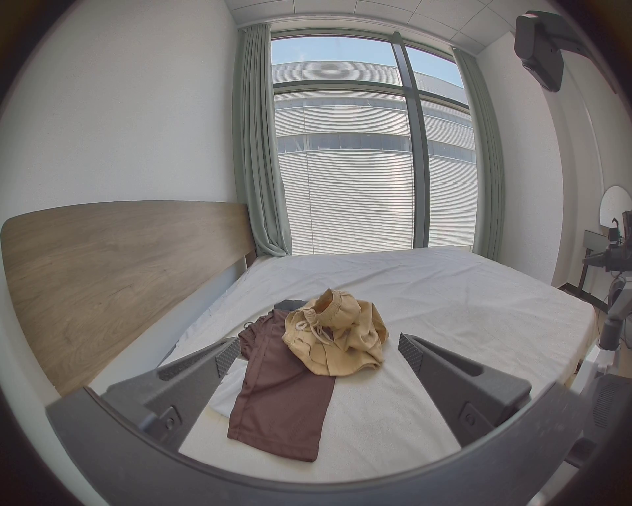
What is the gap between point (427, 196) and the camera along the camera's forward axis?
1.406 meters

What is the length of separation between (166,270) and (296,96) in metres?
1.766

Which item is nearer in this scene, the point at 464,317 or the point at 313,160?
the point at 464,317

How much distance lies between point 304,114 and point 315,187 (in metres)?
0.719

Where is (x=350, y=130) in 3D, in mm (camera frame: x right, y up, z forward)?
(326, 1136, 1353)

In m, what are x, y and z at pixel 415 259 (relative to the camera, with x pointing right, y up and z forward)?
(0.761, -0.045, 1.175)

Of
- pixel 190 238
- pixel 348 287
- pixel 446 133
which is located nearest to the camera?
pixel 190 238

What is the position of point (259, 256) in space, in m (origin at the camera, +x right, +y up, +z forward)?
(-0.479, -0.029, 1.431)

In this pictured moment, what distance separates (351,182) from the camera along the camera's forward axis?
4.813 ft

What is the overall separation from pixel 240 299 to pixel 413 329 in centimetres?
73.3

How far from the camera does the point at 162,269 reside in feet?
1.555

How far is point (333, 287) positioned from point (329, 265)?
36.5 cm

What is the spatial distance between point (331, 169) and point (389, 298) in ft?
3.960

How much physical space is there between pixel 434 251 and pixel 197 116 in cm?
202.2

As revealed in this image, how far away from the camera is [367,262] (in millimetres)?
1206

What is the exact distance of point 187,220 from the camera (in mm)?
640

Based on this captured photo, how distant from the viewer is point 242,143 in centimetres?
118.5

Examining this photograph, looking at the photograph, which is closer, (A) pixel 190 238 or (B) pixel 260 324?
(B) pixel 260 324

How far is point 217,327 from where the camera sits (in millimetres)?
549

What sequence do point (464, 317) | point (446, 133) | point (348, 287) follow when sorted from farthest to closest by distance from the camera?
point (446, 133)
point (348, 287)
point (464, 317)

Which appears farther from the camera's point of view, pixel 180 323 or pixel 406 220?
pixel 406 220

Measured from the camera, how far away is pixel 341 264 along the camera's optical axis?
1192 mm

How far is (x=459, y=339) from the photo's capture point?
1.318 feet
